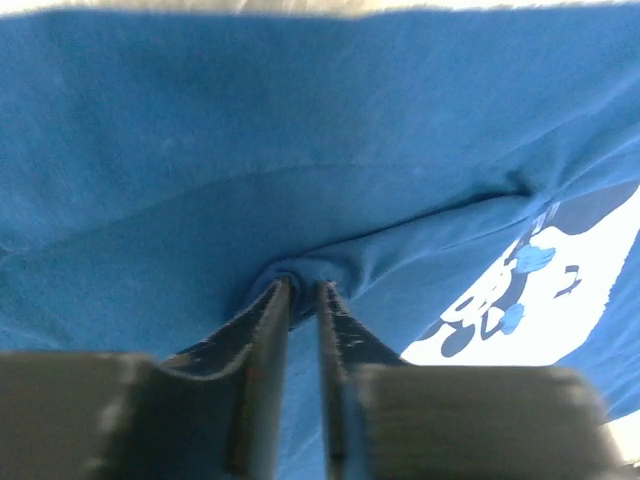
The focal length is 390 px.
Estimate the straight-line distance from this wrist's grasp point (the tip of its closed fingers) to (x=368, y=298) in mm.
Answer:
32

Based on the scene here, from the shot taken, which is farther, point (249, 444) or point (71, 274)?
point (71, 274)

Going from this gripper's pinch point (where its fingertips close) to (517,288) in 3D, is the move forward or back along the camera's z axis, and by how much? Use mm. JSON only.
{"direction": "forward", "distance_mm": 66}

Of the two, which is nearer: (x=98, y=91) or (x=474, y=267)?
(x=98, y=91)

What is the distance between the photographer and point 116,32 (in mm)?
93

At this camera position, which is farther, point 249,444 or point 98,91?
point 98,91

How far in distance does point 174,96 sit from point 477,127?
0.106 metres

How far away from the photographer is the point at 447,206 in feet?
0.522

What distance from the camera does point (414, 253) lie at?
15.7 cm

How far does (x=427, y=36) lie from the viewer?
121 mm

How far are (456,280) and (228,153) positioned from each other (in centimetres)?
12.1

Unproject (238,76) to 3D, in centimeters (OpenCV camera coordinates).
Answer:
(-2.2, -4.6, 10.7)

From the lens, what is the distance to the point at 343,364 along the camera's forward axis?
0.238ft

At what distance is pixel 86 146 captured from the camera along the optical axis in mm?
102

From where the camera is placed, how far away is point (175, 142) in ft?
0.358

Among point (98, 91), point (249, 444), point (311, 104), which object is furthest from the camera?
point (311, 104)

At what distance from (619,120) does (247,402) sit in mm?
199

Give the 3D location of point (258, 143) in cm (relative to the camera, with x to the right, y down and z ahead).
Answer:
(-1.8, -3.0, 11.8)

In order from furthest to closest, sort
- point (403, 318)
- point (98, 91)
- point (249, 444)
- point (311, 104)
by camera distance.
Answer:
1. point (403, 318)
2. point (311, 104)
3. point (98, 91)
4. point (249, 444)

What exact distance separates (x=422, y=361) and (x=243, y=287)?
0.404 ft

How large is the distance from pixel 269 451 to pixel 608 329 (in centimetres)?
29.1

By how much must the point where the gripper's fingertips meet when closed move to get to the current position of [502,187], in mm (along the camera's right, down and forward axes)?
(84, -41, 16)

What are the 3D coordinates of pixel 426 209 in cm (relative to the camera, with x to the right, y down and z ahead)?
(4.3, -1.3, 15.6)

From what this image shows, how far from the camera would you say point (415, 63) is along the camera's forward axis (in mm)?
124

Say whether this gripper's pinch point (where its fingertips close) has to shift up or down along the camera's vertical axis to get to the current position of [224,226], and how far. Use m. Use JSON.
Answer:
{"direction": "up", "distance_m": 0.023}

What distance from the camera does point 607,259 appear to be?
235 millimetres

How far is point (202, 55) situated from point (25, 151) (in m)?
0.051
